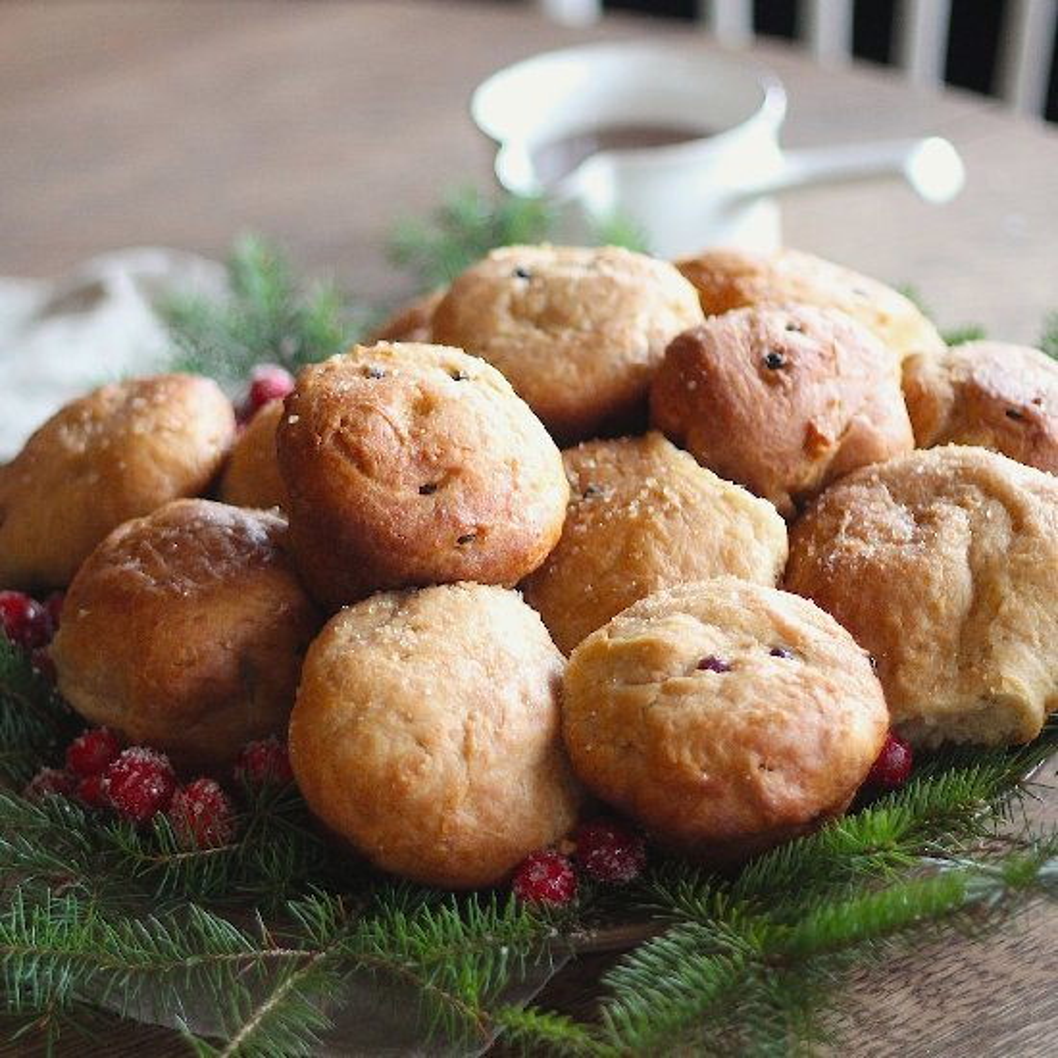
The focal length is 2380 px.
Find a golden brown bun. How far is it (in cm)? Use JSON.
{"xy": [722, 716], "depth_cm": 54.1}
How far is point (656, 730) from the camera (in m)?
0.543
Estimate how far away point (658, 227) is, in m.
0.796
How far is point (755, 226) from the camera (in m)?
0.807
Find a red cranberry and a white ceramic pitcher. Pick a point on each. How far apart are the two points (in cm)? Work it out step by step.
Red cranberry: pixel (141, 783), depth ≈ 57.9 cm
White ceramic pitcher: pixel (691, 166), depth ≈ 78.4 cm
Difference across the image ≈ 23.4 cm
Depth difference = 78.4 - 57.9 = 20.5 cm
Total distance = √(difference across the image² + depth difference²) = √(23.4² + 20.5²) = 31.1 cm
